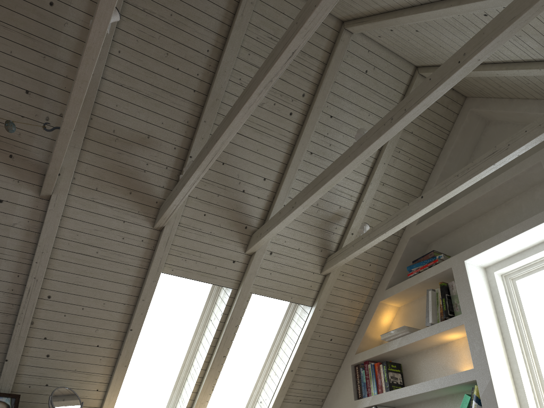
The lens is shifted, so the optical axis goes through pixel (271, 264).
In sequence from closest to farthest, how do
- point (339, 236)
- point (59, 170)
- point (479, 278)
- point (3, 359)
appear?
point (59, 170), point (3, 359), point (479, 278), point (339, 236)

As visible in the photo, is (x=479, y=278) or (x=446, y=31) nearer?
(x=446, y=31)

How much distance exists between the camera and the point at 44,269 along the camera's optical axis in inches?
98.4

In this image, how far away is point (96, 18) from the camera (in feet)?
5.01

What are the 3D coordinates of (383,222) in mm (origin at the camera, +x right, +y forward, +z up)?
(673, 2811, 255)

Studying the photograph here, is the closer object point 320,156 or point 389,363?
point 320,156

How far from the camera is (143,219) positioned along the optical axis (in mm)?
2646

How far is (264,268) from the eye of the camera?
121 inches

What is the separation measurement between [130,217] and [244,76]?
1005 mm

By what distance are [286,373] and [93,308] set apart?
1.45m

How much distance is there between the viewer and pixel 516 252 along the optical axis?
9.20 feet

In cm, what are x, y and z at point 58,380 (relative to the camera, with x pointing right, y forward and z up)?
(-128, 280, -69)

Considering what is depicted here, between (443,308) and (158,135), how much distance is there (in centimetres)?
199

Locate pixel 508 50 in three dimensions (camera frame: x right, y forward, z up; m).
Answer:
(1.12, 2.22, 1.02)

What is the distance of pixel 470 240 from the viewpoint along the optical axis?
123 inches

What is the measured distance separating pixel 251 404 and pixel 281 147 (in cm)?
202

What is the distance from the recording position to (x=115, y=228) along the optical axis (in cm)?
260

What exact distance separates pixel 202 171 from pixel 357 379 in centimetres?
207

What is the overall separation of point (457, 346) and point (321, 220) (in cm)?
120

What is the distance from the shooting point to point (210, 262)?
2.90 m

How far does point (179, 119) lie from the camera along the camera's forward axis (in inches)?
99.3

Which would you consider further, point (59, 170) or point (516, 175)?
point (516, 175)

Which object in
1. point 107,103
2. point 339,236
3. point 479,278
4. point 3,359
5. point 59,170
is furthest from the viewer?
point 339,236
